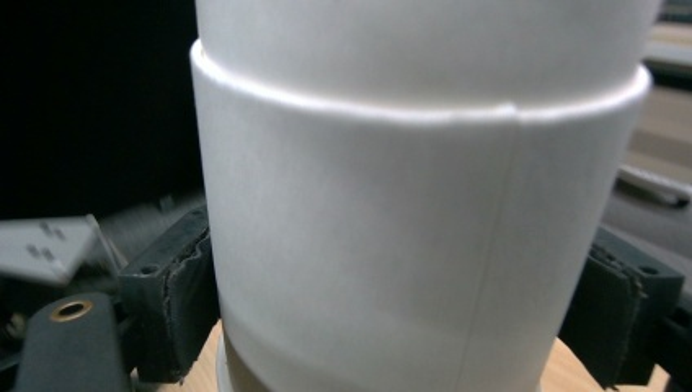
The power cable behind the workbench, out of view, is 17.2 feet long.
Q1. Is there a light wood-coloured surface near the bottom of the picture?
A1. Yes, a light wood-coloured surface can be seen there.

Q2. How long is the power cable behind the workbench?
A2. 17.2 feet

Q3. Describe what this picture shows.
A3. A close-up of stacked white cups between two black gripper jaws, with a light wood-coloured surface below and a dark, blurry background.

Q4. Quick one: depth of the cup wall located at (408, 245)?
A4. 0.05 meters.

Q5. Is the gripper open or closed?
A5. The gripper is closed around the white cups, with a jaw on each side.

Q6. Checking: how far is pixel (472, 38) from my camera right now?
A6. 0.04 meters.

